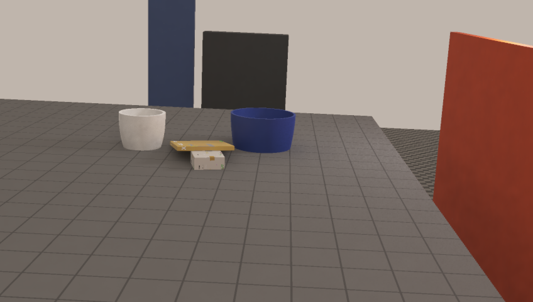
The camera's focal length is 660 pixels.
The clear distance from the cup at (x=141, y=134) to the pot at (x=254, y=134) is 115 mm.
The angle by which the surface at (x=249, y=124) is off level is 87 deg.
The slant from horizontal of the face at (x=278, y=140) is 83 deg.
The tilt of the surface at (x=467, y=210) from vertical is 0 deg.
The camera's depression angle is 13 deg.
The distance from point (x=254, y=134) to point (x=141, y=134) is 192 mm.
